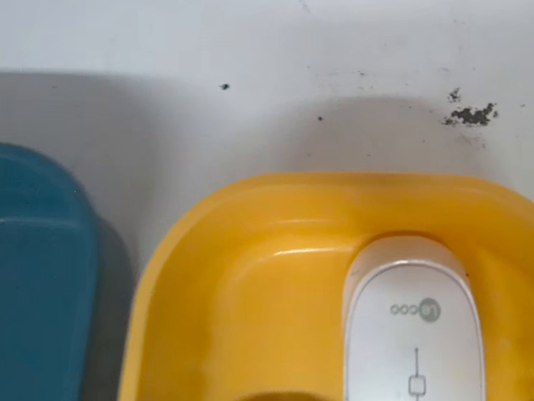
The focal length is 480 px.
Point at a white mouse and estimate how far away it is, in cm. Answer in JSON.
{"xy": [413, 331], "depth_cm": 19.6}
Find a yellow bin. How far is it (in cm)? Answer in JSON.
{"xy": [235, 328], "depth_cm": 22.3}
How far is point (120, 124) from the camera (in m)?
0.262
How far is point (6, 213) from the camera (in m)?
0.232
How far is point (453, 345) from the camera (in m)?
0.196
